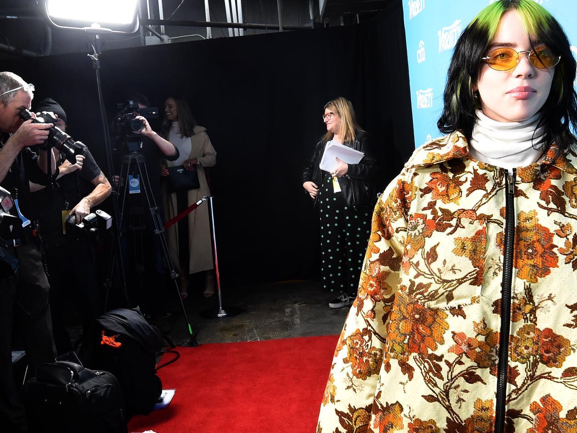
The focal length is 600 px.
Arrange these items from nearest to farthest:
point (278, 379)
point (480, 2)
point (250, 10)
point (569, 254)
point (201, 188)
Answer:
point (569, 254), point (480, 2), point (278, 379), point (201, 188), point (250, 10)

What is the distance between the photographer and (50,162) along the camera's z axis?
304cm

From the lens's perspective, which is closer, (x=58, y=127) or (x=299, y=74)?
(x=58, y=127)

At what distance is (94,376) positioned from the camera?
2.23 m

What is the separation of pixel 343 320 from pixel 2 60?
13.0 ft

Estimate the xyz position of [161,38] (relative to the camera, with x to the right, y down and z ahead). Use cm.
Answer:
(-140, -196, 697)

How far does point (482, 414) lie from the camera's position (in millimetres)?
961

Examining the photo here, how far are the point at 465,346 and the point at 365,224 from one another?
138 inches

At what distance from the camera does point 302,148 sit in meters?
5.57

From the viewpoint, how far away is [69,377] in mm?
2208

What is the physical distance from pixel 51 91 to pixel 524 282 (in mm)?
5486

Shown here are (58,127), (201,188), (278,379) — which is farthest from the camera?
(201,188)

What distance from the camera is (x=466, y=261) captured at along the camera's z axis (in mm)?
963

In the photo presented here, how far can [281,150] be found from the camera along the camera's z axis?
5598 mm

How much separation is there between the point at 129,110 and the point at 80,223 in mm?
1216

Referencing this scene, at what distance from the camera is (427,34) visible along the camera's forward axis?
2.87 meters

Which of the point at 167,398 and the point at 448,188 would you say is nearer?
the point at 448,188

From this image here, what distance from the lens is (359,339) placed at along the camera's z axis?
1.07 m

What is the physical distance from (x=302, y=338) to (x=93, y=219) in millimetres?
1667

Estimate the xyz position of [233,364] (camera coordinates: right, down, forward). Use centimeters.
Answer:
(-33, 90, 359)

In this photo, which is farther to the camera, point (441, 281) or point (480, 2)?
point (480, 2)

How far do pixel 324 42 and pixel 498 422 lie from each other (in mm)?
4822

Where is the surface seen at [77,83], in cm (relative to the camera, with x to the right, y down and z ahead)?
(-188, -117, 560)
